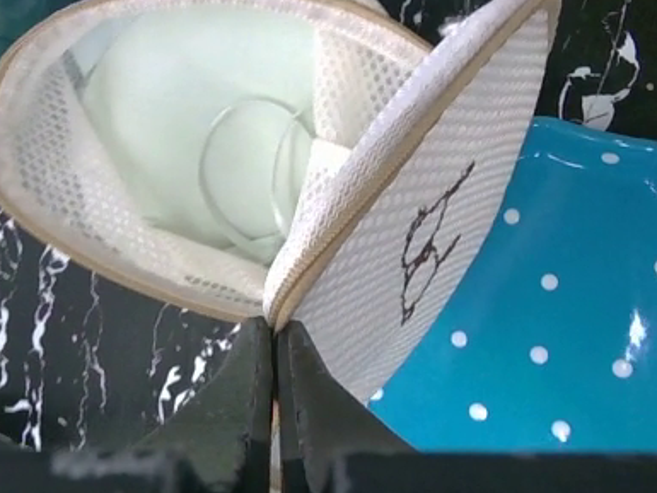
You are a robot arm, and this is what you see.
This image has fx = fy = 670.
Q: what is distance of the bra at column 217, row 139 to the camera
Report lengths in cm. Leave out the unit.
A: 27.9
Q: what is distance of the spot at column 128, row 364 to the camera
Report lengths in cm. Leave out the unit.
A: 39.4
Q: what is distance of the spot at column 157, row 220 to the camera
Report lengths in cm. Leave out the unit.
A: 27.4
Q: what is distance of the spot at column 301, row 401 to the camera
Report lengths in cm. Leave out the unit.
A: 9.5
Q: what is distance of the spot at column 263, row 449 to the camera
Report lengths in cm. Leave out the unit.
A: 8.1
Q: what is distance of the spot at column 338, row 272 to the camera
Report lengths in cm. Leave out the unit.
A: 14.3
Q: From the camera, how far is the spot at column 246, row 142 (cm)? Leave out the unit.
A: 28.1
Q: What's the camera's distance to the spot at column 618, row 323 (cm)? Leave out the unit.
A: 28.8
